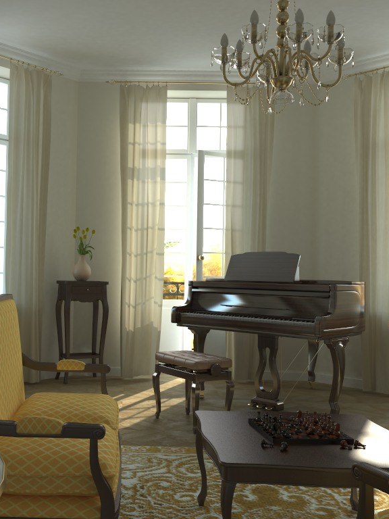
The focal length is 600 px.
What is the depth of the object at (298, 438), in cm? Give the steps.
Edge pixels: (248, 423), (353, 442)
Real size ~ 49.7 cm
Size in pixels = sqrt((353 - 248)**2 + (442 - 423)**2) = 107 px
Distance = focal length * real size / size in pixels = 600 * 49.7 / 107 = 278.7 cm
